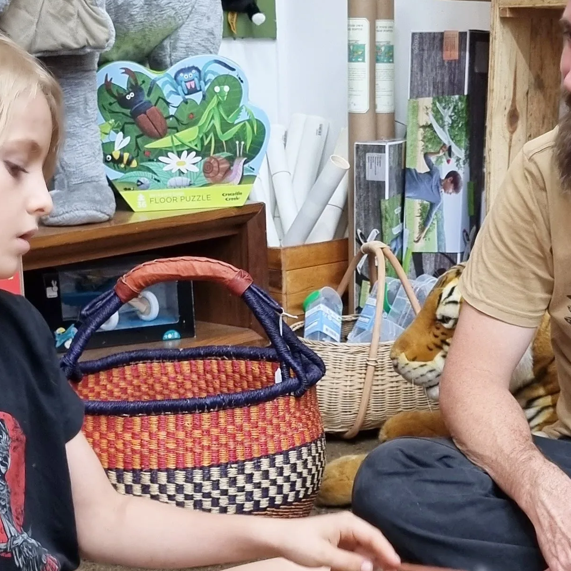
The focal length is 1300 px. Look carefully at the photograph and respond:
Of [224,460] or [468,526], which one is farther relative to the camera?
[224,460]

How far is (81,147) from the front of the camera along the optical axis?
2.52 metres

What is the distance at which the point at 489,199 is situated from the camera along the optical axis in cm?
274

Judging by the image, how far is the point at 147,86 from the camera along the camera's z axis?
2.70m

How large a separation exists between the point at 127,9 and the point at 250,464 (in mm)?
1161

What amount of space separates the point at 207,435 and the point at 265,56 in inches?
66.6

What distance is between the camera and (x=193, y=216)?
2681 mm

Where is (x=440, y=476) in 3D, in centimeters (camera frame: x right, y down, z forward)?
(19, 24, 161)

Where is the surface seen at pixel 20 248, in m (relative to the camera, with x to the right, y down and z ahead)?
(-0.23, -0.03, 1.15)

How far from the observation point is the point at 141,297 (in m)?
2.73

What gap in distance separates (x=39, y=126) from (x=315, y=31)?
7.36ft

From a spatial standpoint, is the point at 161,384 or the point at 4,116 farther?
the point at 161,384

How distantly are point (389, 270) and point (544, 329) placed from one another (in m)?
0.70

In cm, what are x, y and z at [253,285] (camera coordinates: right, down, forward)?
(-5, 0, 203)

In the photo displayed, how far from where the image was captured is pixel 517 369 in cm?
207

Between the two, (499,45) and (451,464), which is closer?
(451,464)

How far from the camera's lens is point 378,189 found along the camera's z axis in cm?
295

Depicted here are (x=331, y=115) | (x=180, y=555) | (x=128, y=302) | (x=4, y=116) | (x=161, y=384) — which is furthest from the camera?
(x=331, y=115)

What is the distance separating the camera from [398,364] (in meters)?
2.27

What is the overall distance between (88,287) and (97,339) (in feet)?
0.36

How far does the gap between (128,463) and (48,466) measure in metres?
0.61

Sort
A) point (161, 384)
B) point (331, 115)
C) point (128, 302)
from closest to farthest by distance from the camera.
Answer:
point (161, 384) < point (128, 302) < point (331, 115)

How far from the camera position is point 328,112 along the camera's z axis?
3331 millimetres
